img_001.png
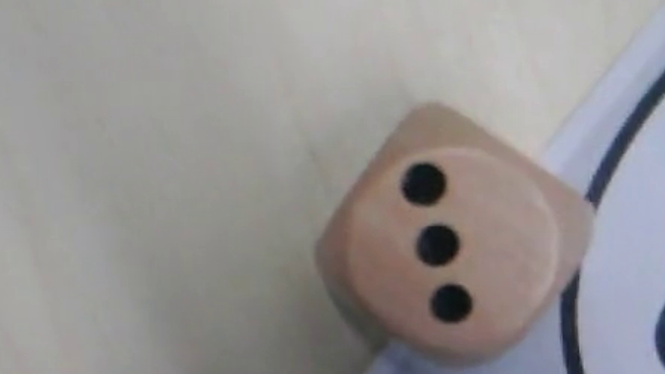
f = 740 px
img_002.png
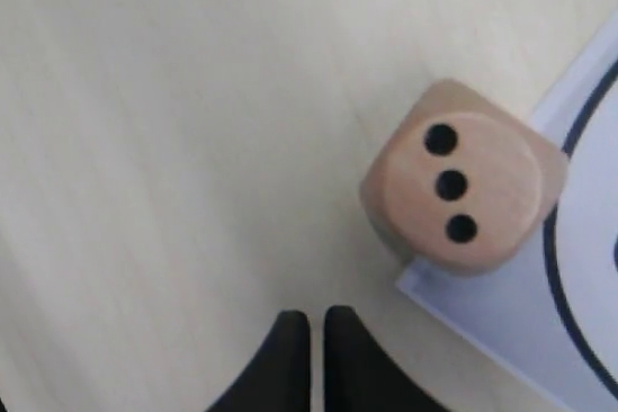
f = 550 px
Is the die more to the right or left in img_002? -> right
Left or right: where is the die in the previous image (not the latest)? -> right
